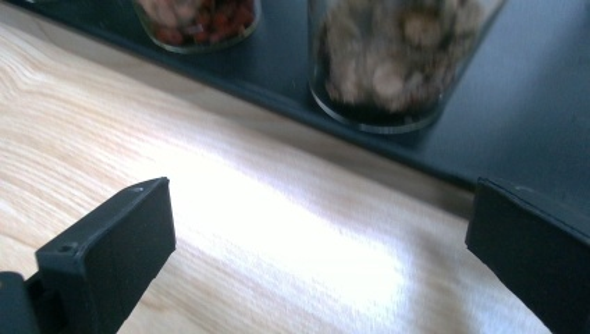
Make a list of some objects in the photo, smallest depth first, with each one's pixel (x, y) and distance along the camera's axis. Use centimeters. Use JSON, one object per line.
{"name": "clear glass jar", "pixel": [377, 66], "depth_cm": 10.3}
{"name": "black tray", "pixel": [519, 114], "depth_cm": 12.8}
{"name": "clear glass jar", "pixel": [176, 25], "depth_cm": 14.4}

